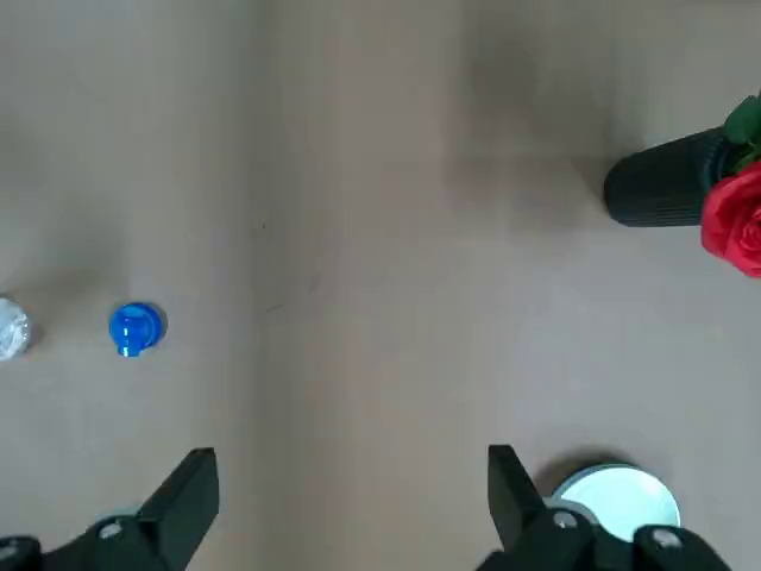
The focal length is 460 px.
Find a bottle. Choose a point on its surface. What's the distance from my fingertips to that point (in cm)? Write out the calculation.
Where the fingertips would meet: at (356, 449), depth ≈ 15.6 cm
Bottle: at (14, 321), depth ≈ 58.8 cm
Forward = object depth - fingertip depth = 58.8 - 15.6 = 43.2 cm
Right of the fingertips ≈ -46.5 cm
Down from the fingertips ≈ -1.1 cm
Straight-line distance = √(forward² + right² + down²) = √(43.2² + (-46.5)² + (-1.1)²) = 63.5 cm
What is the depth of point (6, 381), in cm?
61.7
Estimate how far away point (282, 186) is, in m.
0.605
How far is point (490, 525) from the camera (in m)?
0.659
